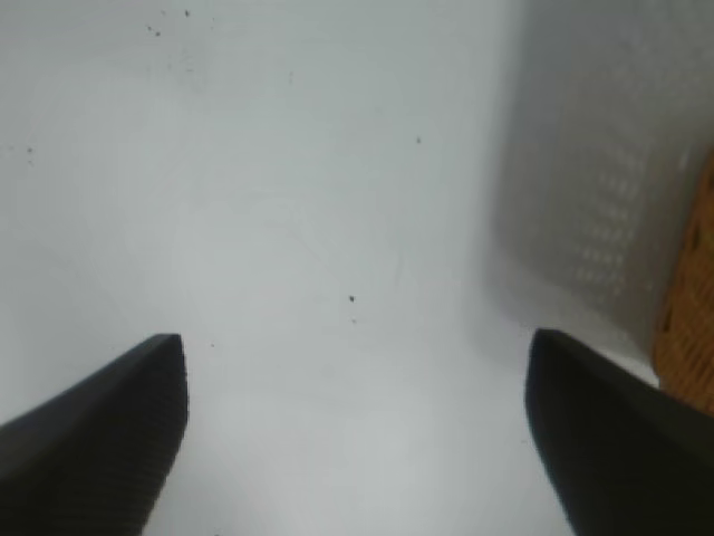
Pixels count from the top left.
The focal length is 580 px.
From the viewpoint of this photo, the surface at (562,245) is 266mm away.
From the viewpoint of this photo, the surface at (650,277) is 274mm away.
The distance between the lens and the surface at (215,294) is 265mm.
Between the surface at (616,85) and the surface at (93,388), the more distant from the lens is the surface at (616,85).
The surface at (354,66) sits 234mm from the camera.
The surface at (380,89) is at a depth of 237mm.
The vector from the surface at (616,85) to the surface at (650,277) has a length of 93mm.
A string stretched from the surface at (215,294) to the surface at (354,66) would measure 119mm.
